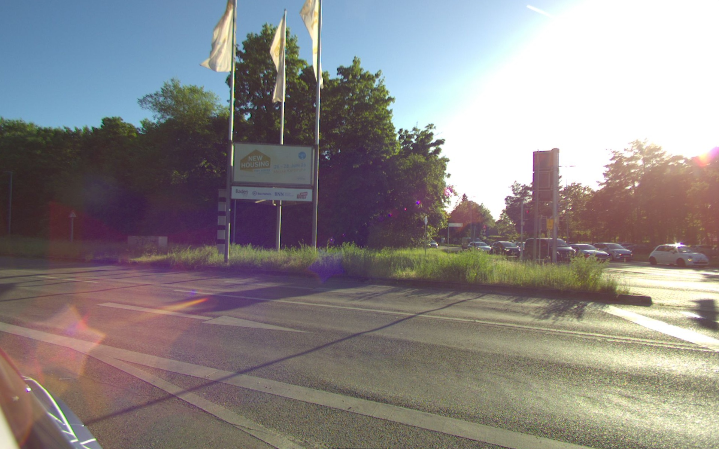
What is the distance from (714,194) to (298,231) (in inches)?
1591

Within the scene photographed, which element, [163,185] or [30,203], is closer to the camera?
[163,185]

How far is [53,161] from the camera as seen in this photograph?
5322 cm

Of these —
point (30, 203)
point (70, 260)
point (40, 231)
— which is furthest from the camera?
point (30, 203)

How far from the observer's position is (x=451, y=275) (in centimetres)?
1066

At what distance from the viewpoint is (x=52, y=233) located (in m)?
46.2

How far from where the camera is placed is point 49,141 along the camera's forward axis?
173 ft

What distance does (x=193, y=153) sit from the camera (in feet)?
121

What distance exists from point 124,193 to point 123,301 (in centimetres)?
4029

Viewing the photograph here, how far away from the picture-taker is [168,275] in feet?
41.1

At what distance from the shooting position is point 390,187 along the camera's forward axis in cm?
3309

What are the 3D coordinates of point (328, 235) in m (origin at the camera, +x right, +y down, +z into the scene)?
(-2.22, 1.05, 33.17)

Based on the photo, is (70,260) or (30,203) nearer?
(70,260)

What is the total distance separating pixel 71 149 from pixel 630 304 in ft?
228

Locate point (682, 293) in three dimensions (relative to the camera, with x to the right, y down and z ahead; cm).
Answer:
(834, 174, 947)

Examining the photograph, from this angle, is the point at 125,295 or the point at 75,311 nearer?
the point at 75,311

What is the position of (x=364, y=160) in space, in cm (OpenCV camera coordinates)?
(88, -502, 3091)

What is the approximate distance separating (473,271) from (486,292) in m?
0.56

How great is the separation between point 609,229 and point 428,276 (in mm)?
86493

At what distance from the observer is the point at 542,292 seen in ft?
28.7

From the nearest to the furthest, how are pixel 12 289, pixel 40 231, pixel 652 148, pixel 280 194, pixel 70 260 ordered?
pixel 12 289 < pixel 280 194 < pixel 70 260 < pixel 40 231 < pixel 652 148

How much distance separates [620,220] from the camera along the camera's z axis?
75.9 m

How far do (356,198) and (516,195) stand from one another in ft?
168
